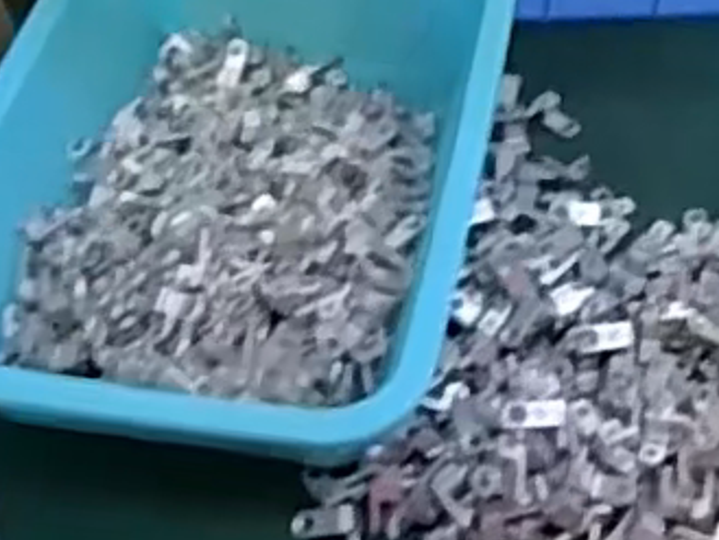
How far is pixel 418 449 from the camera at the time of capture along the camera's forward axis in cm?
47.3

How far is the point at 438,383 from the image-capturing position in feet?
1.587

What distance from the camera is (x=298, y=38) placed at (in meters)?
0.609

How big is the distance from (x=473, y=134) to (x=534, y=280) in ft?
0.213

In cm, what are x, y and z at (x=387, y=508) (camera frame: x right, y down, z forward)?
(1.1, 8.5, 46.3)

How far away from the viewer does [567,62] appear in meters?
0.619

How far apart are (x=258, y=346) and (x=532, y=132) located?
190 millimetres

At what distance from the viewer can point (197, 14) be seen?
60.3cm

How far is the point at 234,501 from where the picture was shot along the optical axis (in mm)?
535

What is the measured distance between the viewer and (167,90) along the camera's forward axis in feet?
1.916

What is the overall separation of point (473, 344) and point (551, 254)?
0.201 feet

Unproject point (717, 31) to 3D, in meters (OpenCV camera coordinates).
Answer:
(0.185, -0.123, 0.639)

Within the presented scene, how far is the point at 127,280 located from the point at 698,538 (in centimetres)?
22.4

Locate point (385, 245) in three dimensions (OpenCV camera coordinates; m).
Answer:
(0.011, -0.010, 0.502)

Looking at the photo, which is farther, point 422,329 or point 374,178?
point 374,178

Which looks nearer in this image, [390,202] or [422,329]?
[422,329]

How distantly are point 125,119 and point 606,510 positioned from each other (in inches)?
10.67

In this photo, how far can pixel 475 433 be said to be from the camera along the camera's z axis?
46.4 centimetres

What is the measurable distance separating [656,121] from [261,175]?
0.676 feet

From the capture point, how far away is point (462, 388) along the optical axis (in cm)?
48.3
